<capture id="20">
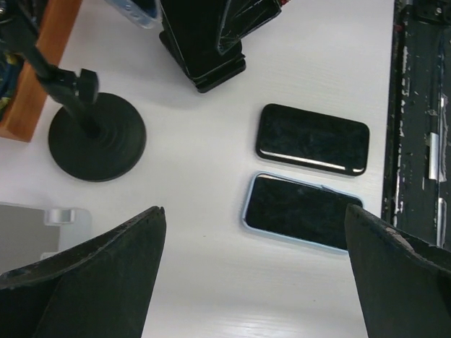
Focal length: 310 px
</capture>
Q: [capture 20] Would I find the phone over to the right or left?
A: right
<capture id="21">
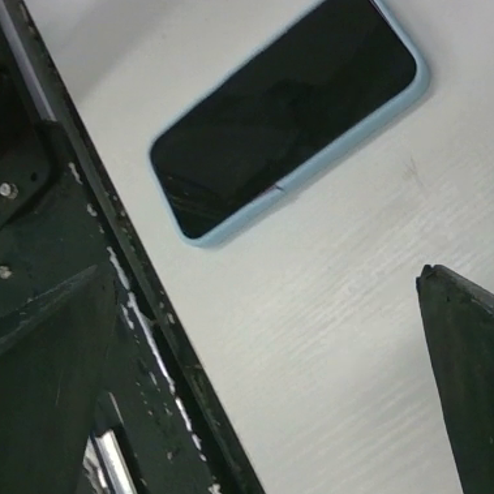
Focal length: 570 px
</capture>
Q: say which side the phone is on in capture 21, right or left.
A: right
